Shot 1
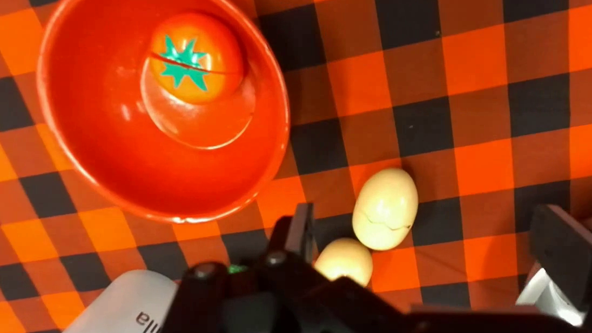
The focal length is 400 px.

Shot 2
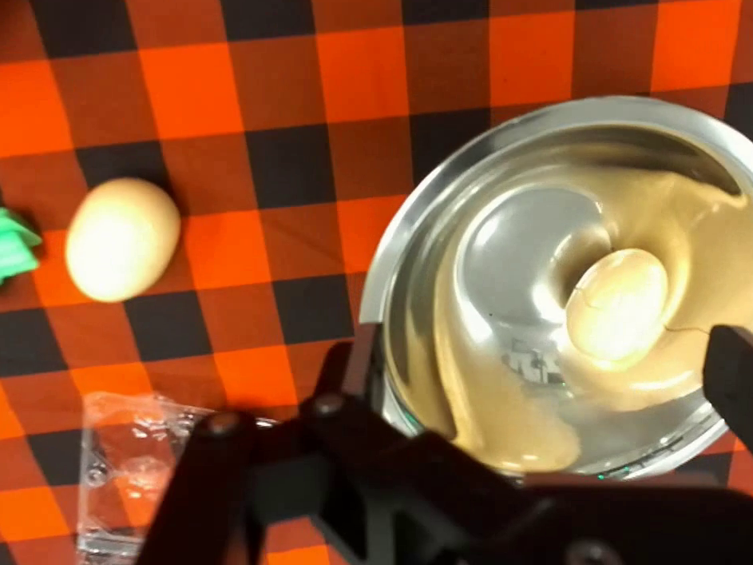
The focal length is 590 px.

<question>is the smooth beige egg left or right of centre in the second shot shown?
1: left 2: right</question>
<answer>1</answer>
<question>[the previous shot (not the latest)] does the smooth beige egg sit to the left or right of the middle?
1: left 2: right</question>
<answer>2</answer>
